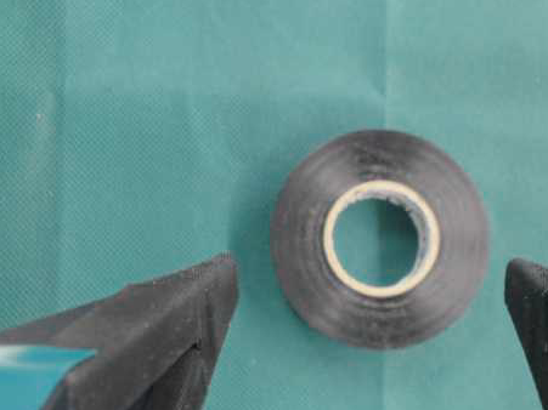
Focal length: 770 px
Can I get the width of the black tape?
approx. 2.7 in
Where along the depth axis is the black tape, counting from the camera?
approx. 9.6 in
